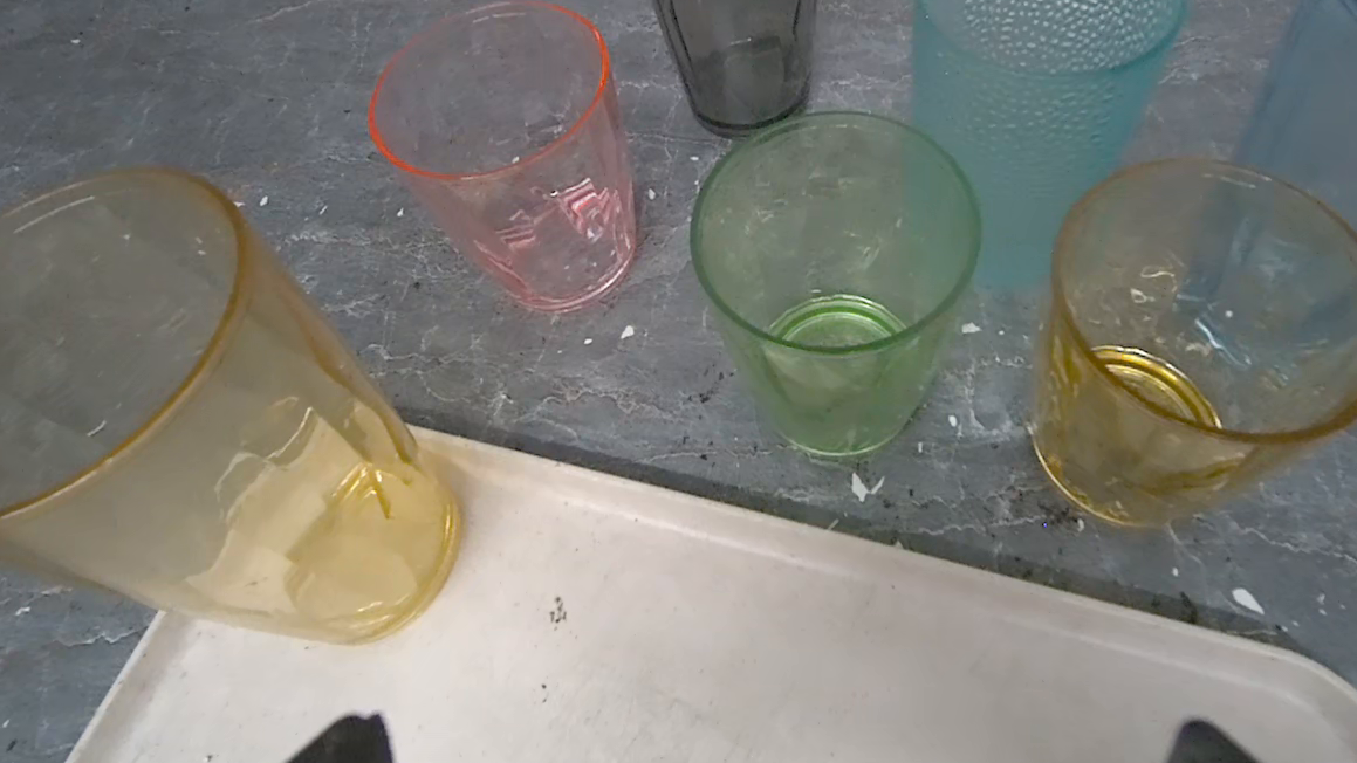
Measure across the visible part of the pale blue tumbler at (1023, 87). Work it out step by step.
Physical size ≈ 7.0 cm
Edges: (914, 36), (1129, 137)
Apparent size = sqrt((1129 - 914)^2 + (137 - 36)^2) = 238 px
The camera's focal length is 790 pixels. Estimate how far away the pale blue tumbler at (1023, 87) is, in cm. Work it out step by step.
Distance from the camera = focal length * physical size / apparent size = 790 * 7.0 / 238 = 23.2 cm
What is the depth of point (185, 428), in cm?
15.4
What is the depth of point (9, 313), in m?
0.18
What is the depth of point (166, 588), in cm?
17.7
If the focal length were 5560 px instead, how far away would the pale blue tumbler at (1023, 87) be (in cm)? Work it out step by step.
Distance from the camera = focal length * physical size / apparent size = 5560 * 7.0 / 238 = 163.5 cm
